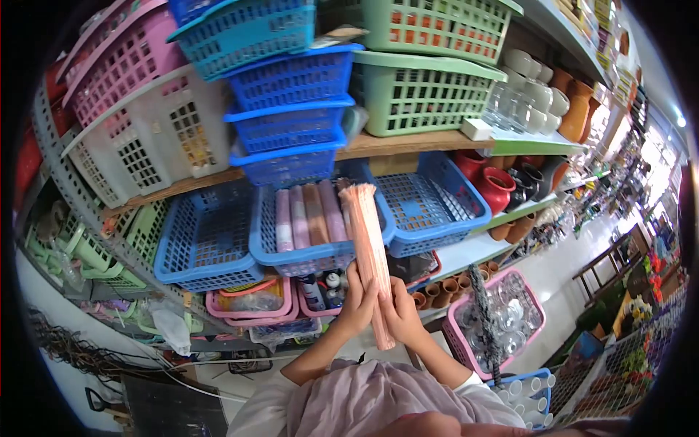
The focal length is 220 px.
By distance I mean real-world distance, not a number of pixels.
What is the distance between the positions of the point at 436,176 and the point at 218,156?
0.70 metres

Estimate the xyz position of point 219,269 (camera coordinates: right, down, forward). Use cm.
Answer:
(-28.8, 11.3, 40.4)

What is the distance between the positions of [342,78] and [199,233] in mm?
685

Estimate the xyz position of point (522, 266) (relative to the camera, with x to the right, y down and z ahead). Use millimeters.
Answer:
(1802, 541, 1850)

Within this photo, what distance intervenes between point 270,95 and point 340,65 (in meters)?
0.07

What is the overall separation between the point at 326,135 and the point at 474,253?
1204mm

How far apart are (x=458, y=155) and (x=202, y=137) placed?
74.3 cm

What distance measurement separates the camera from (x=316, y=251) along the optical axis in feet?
1.39

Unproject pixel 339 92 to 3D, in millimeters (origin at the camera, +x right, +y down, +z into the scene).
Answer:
(-14, -119, 191)

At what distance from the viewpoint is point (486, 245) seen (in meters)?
1.16

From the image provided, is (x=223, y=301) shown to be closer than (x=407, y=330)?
No

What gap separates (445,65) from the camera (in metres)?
0.23

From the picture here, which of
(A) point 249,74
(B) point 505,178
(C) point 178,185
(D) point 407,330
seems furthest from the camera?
(B) point 505,178

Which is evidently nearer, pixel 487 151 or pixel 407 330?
pixel 407 330

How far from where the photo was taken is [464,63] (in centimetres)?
23.4

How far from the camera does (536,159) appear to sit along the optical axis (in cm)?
72.3

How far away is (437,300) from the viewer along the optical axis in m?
1.28

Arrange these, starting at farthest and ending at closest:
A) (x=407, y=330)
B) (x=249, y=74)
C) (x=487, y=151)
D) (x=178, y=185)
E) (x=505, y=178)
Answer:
(x=505, y=178) → (x=487, y=151) → (x=407, y=330) → (x=178, y=185) → (x=249, y=74)

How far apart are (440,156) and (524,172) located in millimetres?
369

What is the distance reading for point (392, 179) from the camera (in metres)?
0.80

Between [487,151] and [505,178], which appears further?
[505,178]

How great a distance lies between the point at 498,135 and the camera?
1.417 ft

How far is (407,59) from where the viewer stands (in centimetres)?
21.6
